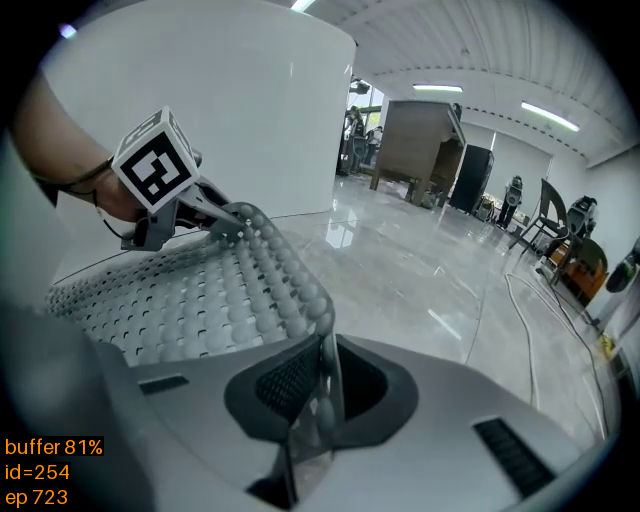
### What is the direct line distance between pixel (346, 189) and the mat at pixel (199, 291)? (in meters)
1.025 meters.

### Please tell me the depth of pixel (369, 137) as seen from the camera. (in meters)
4.160 meters.

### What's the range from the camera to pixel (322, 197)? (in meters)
0.460 meters.

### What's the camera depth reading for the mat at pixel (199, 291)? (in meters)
0.156 meters.

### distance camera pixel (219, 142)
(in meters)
0.229 meters.

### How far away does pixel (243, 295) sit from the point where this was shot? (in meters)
0.158 meters.

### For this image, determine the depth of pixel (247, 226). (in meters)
0.236 meters.

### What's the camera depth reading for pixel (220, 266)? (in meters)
0.185 meters.

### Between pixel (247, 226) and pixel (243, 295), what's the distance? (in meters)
0.130 meters.

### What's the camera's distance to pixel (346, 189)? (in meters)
0.981 meters.

